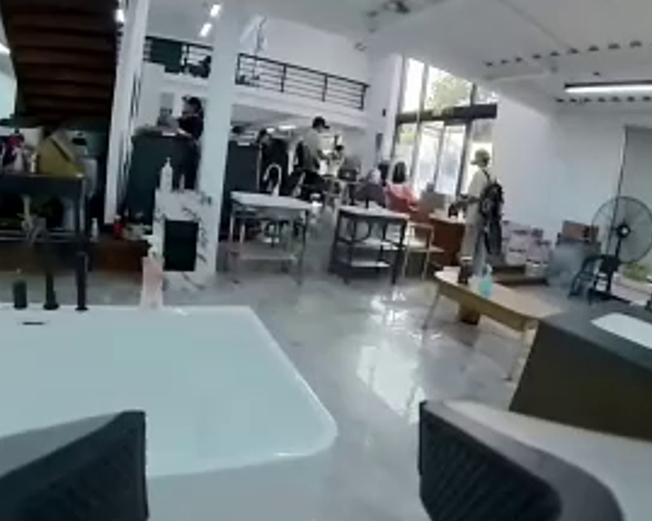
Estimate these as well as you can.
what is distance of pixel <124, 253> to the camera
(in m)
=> 2.97
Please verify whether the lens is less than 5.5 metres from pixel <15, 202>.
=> yes
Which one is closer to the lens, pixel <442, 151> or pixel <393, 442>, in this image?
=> pixel <393, 442>
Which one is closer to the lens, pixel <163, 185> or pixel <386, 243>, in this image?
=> pixel <163, 185>
